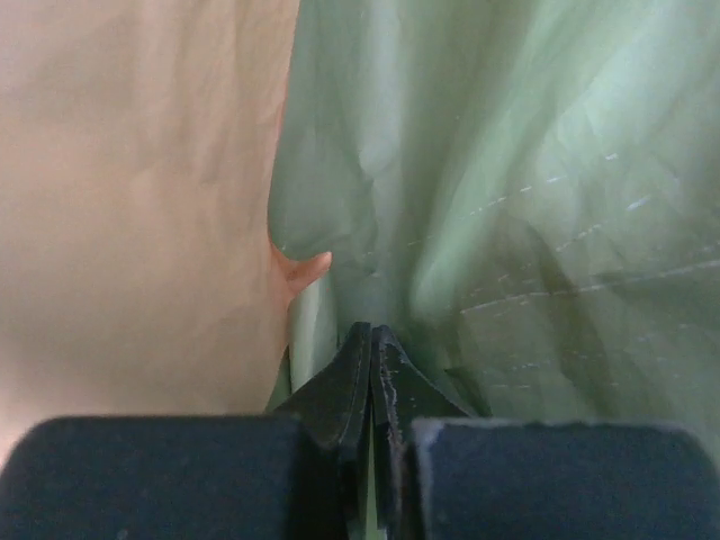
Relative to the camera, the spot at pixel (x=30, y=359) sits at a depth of 16 centimeters.
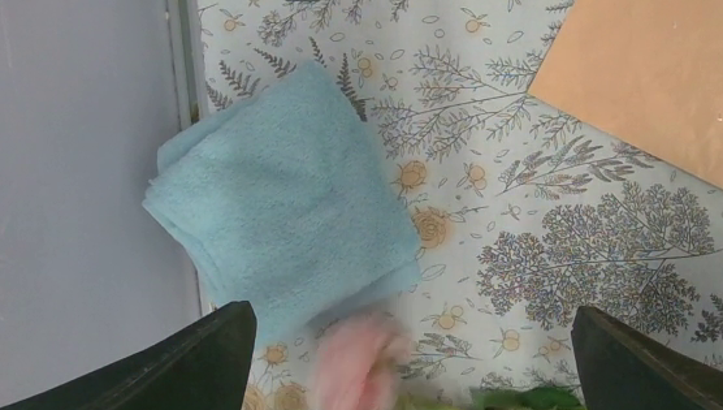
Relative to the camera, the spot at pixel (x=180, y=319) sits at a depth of 47 centimeters.
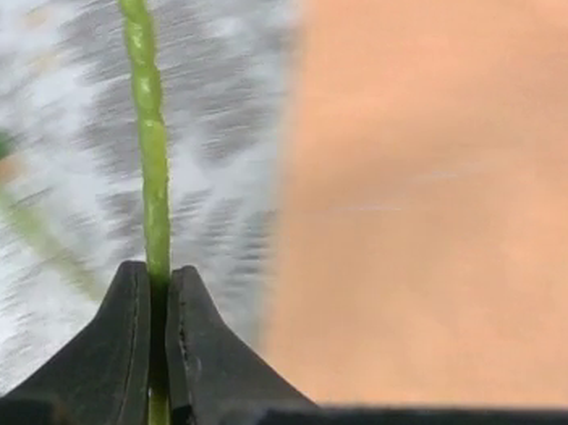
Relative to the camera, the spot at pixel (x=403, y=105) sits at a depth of 38 centimeters.
